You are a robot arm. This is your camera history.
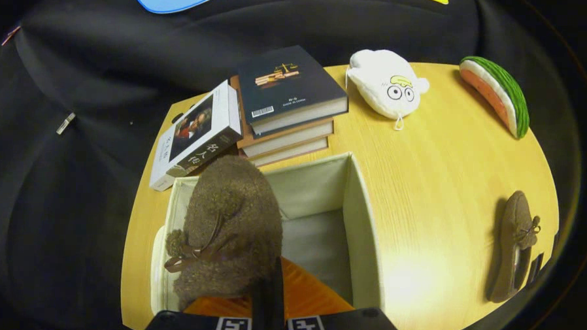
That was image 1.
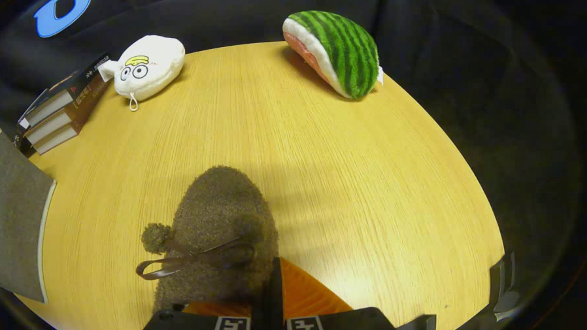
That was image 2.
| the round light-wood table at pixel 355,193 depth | 22.2 cm |
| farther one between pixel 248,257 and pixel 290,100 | pixel 290,100 |
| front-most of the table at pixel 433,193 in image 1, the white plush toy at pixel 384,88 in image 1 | the table |
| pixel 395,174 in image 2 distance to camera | 24.0 cm |
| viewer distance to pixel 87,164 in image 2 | 23.4 cm |
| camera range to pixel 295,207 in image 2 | 20.9 cm |
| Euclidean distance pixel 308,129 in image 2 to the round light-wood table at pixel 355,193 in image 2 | 11.8 cm |
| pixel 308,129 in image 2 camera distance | 28.4 cm |
